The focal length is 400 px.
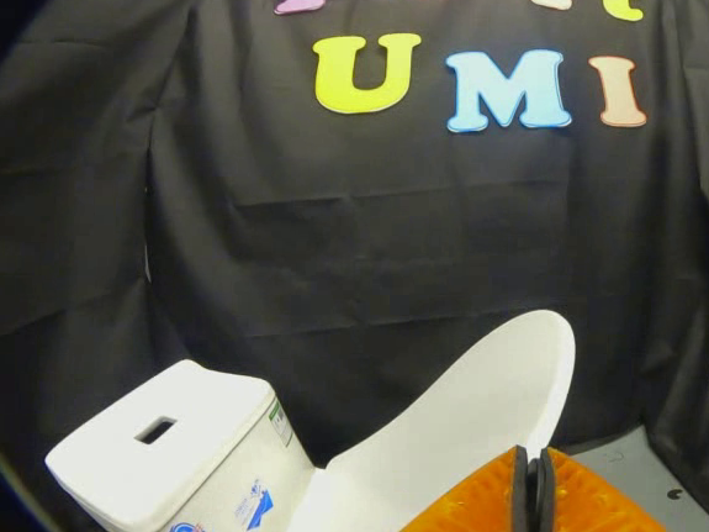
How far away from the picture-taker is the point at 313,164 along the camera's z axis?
3.374 feet

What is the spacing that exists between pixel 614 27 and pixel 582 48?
0.195 meters

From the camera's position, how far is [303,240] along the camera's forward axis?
3.371 ft

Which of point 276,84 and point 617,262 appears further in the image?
point 276,84

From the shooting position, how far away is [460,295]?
967mm

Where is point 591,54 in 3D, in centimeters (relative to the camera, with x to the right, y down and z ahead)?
(62.4, -76.4, 91.9)

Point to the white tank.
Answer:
[164,438]

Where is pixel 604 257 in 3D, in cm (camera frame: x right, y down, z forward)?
(65.9, -3.2, 92.6)

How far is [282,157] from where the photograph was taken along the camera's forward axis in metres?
1.039

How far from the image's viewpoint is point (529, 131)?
3.111 feet

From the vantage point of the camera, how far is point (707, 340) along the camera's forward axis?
30.46 inches

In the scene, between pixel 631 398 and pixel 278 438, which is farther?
pixel 631 398

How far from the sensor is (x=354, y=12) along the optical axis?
3.421 feet

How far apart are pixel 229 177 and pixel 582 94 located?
100.9 cm

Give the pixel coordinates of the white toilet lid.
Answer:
[466,412]

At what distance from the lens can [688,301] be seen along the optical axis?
84.2cm

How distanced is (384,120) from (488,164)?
0.311 meters

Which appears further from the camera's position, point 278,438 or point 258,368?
point 258,368

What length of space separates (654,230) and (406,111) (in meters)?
0.802
